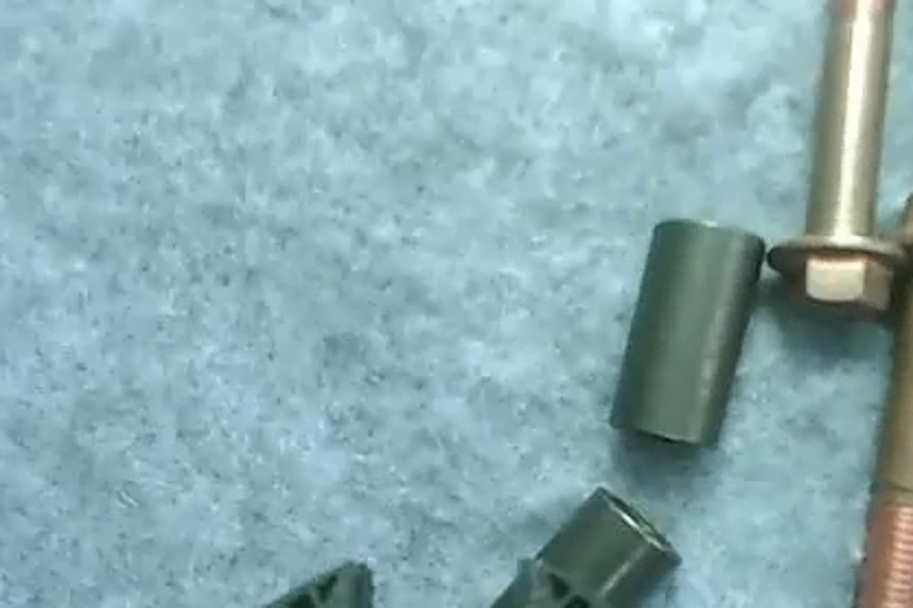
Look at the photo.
**Question:** With the gripper camera view in mind, would the short dark metal sleeve @ (x=695, y=302) be narrower than 3.9 centimetres? Answer yes or no.
**Answer:** Yes

**Question:** left or right: which way should the short dark metal sleeve @ (x=695, y=302) move to be centred horizontally in the shot?
**Answer:** Left

